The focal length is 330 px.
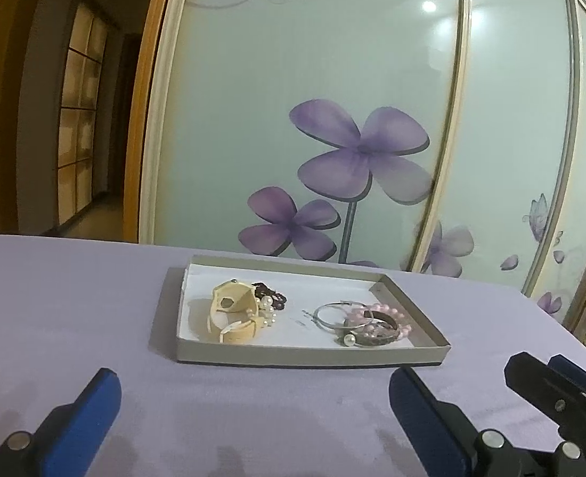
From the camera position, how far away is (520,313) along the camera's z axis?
54.8 centimetres

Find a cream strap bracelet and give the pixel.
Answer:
(231, 313)

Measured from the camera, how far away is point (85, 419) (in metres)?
0.068

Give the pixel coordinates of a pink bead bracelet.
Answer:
(397, 317)

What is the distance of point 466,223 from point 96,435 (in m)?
1.205

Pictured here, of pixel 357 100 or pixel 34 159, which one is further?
pixel 34 159

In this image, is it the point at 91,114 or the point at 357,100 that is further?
the point at 91,114

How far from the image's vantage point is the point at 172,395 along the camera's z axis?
0.723ft

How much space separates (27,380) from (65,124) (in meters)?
2.712

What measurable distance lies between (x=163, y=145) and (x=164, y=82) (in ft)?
0.520

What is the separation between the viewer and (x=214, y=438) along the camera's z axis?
0.191 metres

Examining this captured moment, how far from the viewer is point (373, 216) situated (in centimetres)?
93.3

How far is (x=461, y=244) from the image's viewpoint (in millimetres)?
1085

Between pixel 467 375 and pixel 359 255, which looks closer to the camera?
pixel 467 375

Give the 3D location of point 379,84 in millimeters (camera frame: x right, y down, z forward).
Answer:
(240, -421, 802)

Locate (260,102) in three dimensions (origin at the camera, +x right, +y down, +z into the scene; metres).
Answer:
(-0.073, -0.338, 0.757)

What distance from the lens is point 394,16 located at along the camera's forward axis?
737mm

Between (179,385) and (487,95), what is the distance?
1178mm

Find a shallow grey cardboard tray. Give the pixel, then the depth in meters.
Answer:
[300,358], 0.279 meters

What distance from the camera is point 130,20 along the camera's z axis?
264.2cm
